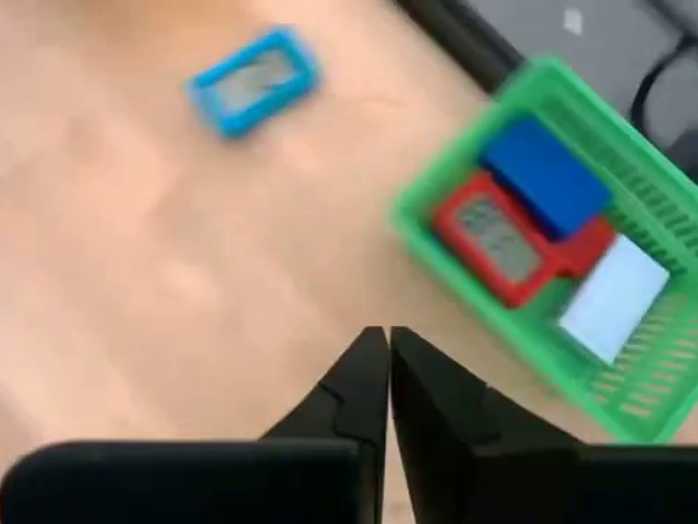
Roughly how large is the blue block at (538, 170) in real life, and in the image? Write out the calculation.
Real size ≈ 6.1 cm
Opposite edges: (502, 131), (586, 221)
Size in pixels = sqrt((586 - 502)^2 + (221 - 131)^2) = 123 px
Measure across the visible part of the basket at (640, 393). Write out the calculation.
Real size ≈ 11.0 cm
Opposite edges: (510, 343), (672, 165)
Size in pixels = sqrt((672 - 510)^2 + (343 - 165)^2) = 241 px
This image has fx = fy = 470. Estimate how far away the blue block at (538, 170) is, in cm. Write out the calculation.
Depth = focal length * real size / size in pixels = 470 * 6.1 / 123 = 23.3 cm
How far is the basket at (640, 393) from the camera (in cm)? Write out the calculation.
Depth = focal length * real size / size in pixels = 470 * 11.0 / 241 = 21.5 cm
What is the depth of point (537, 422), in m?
0.063
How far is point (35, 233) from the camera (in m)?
0.242
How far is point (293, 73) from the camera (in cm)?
25.5
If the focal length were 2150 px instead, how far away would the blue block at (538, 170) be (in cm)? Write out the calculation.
Depth = focal length * real size / size in pixels = 2150 * 6.1 / 123 = 106.6 cm
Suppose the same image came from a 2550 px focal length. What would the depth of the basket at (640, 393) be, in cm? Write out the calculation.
Depth = focal length * real size / size in pixels = 2550 * 11.0 / 241 = 116.4 cm
